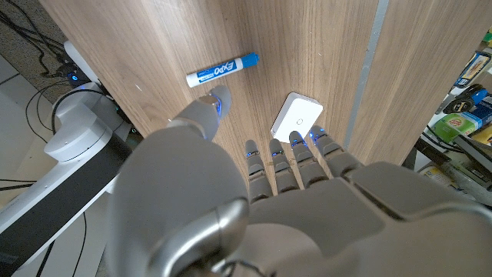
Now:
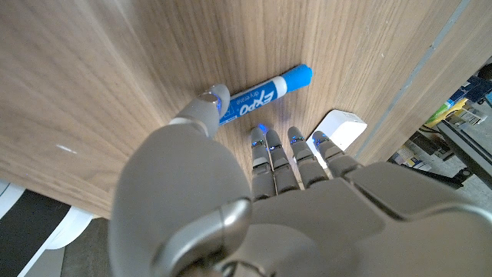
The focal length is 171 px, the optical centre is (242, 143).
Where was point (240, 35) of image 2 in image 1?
[215, 38]
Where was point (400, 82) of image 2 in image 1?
[354, 78]
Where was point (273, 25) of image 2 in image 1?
[231, 33]
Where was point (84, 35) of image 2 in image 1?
[153, 36]
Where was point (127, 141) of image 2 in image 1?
[163, 89]
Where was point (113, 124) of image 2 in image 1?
[158, 77]
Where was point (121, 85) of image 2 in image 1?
[163, 57]
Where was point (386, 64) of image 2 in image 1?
[327, 61]
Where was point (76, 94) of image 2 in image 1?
[146, 60]
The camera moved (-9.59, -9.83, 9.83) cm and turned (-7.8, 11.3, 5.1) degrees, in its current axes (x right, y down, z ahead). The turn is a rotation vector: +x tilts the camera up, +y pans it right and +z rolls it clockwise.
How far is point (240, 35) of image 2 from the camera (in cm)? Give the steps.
In image 1: (215, 38)
Lens distortion: small, but non-square pixels can throw off triangulation
Depth ≈ 11.2 cm
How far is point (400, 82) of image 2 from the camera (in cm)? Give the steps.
In image 1: (354, 78)
Lens distortion: small, but non-square pixels can throw off triangulation
Depth ≈ 25.3 cm
